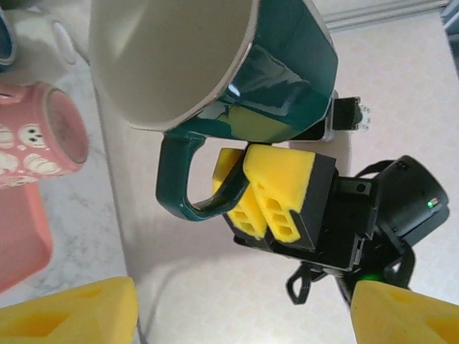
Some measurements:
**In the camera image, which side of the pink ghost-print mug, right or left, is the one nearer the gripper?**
right

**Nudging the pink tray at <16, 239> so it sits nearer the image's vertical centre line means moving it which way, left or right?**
right

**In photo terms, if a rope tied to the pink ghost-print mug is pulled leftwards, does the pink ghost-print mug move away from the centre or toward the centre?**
away from the centre

